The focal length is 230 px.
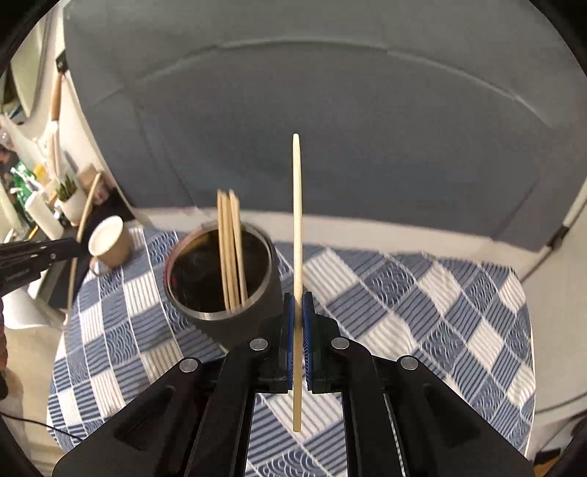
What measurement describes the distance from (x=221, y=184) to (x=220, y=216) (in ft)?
0.74

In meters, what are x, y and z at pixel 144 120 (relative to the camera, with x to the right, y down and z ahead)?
(-0.265, -0.222, 0.295)

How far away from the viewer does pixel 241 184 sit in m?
0.40

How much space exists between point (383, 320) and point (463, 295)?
0.17 meters

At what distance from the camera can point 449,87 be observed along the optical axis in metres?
0.18

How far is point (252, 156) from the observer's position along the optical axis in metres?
0.34

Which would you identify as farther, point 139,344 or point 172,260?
point 139,344

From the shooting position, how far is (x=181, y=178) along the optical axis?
0.40m

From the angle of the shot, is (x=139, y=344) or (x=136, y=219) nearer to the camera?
(x=139, y=344)

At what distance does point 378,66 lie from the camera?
19.7 cm

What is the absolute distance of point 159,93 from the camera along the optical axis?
253 millimetres

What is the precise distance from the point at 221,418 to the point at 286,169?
351 mm

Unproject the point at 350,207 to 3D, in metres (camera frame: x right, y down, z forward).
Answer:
(0.105, -0.068, 0.396)

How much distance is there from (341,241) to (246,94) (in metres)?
0.29

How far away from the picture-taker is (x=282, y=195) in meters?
0.40

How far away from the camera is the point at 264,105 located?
26.8 centimetres

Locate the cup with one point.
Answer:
(220, 294)
